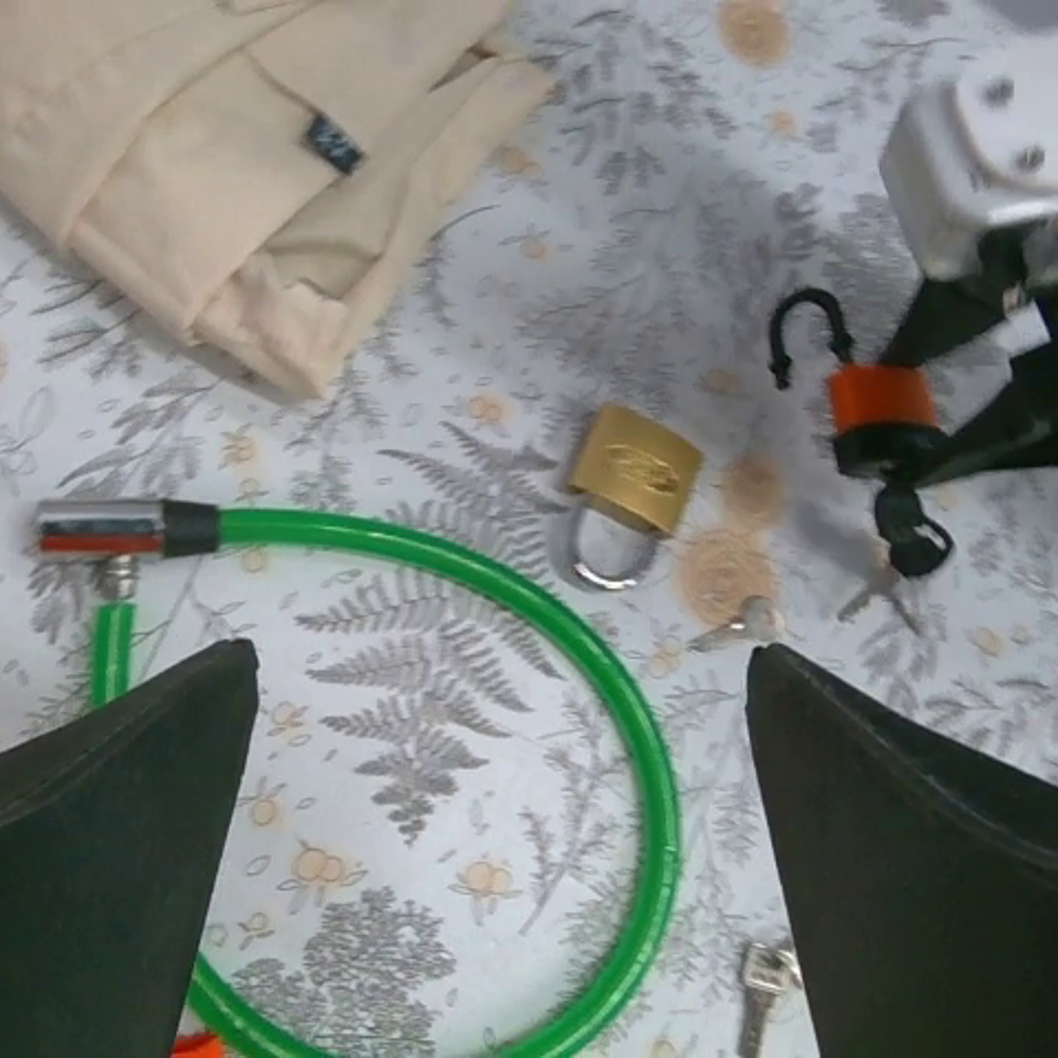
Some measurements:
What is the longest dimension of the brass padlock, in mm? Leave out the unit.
69
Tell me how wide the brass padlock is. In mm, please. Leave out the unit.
46
